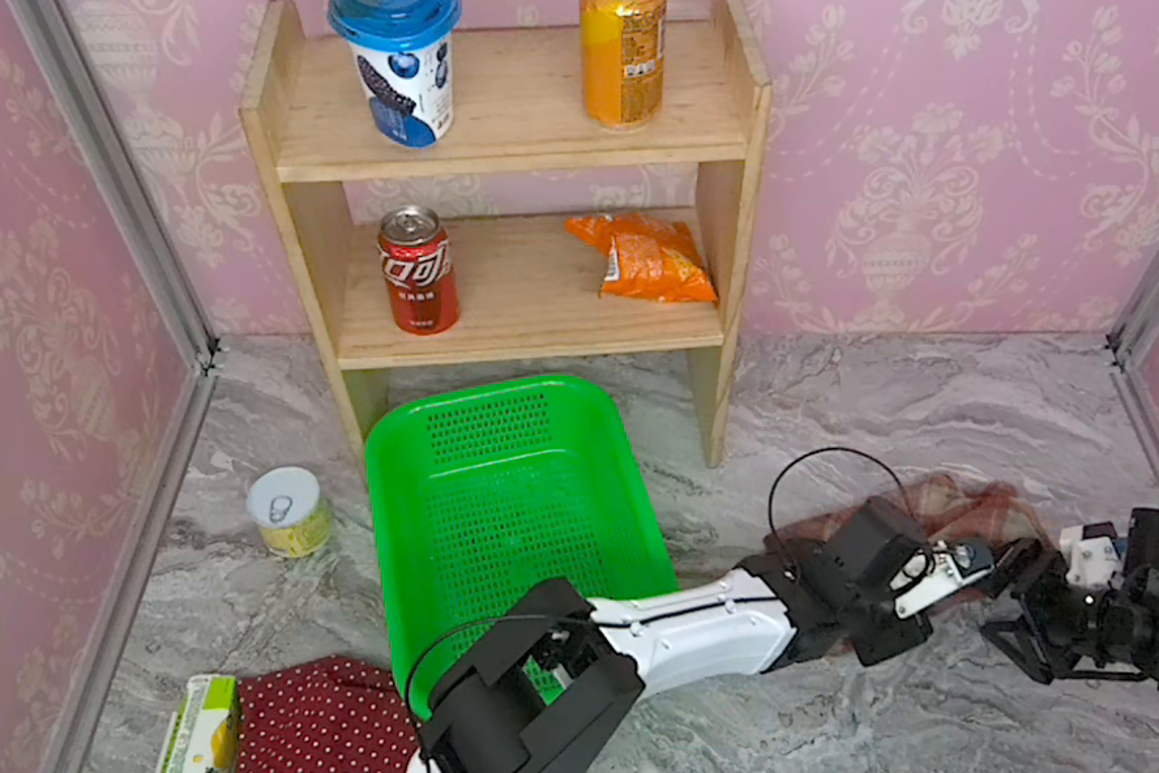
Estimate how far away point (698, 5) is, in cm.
91.0
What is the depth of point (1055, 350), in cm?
122.5
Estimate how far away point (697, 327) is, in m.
0.943
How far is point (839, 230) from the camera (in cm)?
113.4
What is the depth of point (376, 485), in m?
0.979
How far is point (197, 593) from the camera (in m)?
1.008
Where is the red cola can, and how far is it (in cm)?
(415, 247), 85.9 cm
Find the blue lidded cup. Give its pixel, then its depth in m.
(397, 20), 0.690 m
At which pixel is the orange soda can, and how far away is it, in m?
(625, 1), 0.703 m
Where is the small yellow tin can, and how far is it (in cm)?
(290, 511), 100.3 cm
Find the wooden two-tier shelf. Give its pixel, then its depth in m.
(458, 197), 1.098 m
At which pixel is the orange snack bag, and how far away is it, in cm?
(648, 257), 91.9 cm
